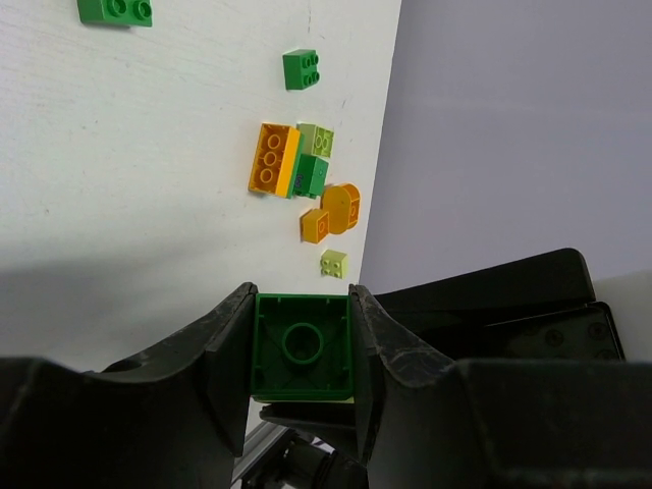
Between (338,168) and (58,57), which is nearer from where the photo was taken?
(58,57)

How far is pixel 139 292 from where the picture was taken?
28.9 centimetres

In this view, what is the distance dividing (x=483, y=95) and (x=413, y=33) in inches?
6.39

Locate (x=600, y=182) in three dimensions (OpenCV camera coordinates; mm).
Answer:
(424, -99, 595)

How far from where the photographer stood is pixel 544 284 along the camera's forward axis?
0.150 meters

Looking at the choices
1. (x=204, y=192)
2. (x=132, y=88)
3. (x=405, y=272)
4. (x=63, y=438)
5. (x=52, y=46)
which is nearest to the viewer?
(x=63, y=438)

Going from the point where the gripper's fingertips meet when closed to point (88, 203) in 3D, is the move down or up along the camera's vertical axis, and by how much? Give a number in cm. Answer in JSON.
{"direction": "up", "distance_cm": 4.4}

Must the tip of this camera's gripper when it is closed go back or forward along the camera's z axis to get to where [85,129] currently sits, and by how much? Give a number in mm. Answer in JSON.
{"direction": "forward", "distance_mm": 78}

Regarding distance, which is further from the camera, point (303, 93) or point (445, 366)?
point (303, 93)

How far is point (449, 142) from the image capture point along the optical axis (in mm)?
679

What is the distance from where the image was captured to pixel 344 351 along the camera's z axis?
0.438ft

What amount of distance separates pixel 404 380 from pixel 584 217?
0.682m

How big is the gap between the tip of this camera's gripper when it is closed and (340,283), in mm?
507

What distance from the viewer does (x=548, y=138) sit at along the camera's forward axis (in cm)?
61.5

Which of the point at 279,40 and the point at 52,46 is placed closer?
the point at 52,46

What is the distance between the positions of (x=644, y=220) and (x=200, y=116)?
63.3 cm

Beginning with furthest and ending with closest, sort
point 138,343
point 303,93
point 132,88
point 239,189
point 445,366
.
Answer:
point 303,93, point 239,189, point 138,343, point 132,88, point 445,366

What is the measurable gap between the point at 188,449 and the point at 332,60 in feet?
1.547

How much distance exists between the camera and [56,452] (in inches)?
1.53

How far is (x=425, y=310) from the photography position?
157mm

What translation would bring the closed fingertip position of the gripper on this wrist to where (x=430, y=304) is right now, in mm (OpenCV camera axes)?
(50, 5, 9)

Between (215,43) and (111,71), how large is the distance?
0.310 feet

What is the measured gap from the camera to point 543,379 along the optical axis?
0.109ft

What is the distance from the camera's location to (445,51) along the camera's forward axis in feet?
2.162

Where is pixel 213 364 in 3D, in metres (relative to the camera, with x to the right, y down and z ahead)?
(-0.021, 0.023, 0.081)

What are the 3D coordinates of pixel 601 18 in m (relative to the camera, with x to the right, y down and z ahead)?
(0.402, -0.326, 0.563)

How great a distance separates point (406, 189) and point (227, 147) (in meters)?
0.453
